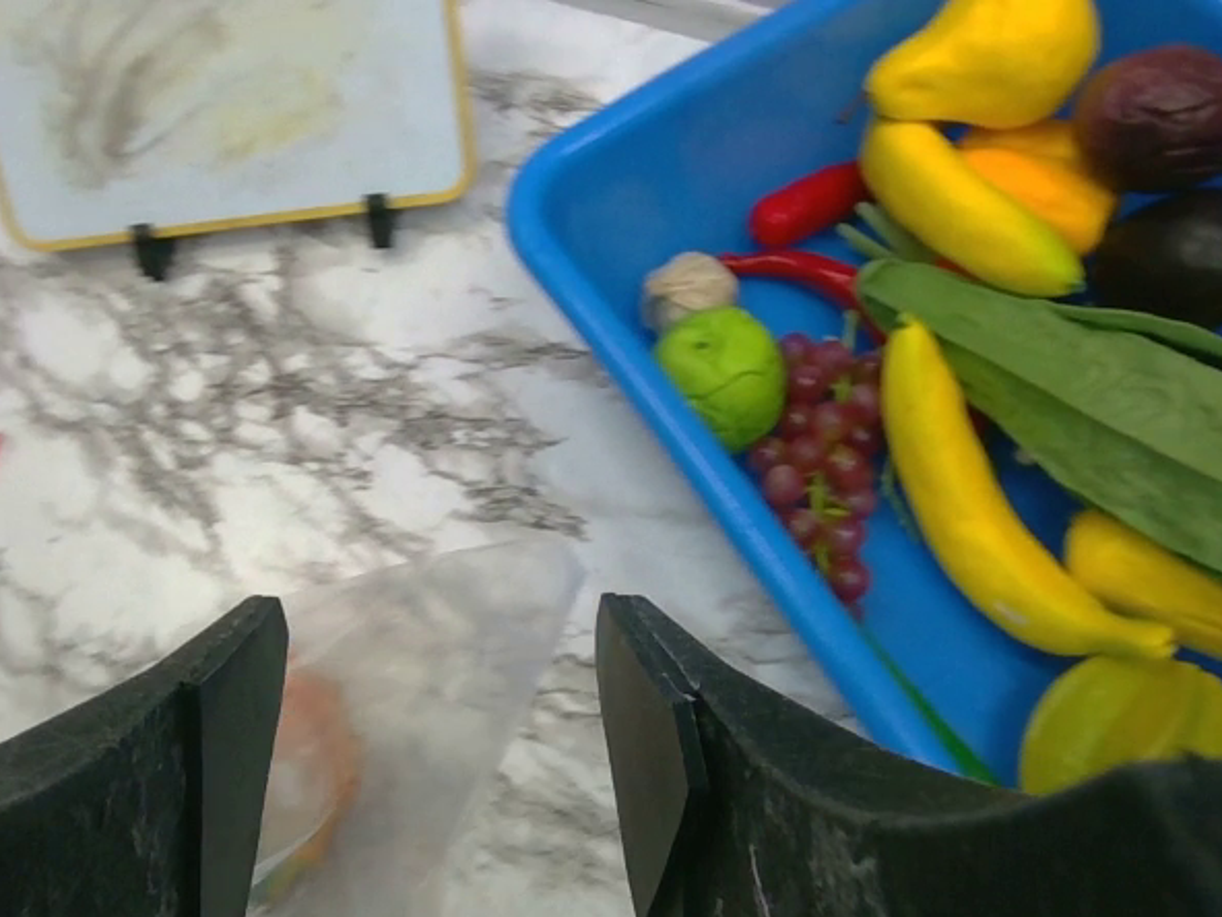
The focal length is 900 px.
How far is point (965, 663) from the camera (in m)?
0.402
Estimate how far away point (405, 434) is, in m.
0.496
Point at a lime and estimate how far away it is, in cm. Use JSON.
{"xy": [729, 372], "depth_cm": 40.3}
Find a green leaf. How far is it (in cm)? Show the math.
Position in the image: (1140, 395)
Edges: (1086, 500), (1169, 320)
Apparent span = sqrt((1169 - 1086)**2 + (500 - 320)**2) = 198 px
Physical span ~ 7.3 cm
Distance = focal length * physical span / apparent span = 900 * 7.3 / 198 = 33.2 cm
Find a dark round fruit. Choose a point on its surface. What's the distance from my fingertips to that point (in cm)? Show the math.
Where the fingertips would meet: at (442, 612), depth ~ 14.9 cm
Dark round fruit: at (1159, 114), depth ~ 35.7 cm
Forward = object depth - fingertip depth = 35.7 - 14.9 = 20.8 cm
Right of the fingertips ~ 27.9 cm
Down from the fingertips ~ -17.5 cm
Total distance = sqrt(forward**2 + right**2 + down**2) = sqrt(20.8**2 + 27.9**2 + (-17.5)**2) = 39.0 cm
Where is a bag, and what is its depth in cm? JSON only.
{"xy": [430, 659], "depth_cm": 45.0}
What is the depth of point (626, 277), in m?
0.450
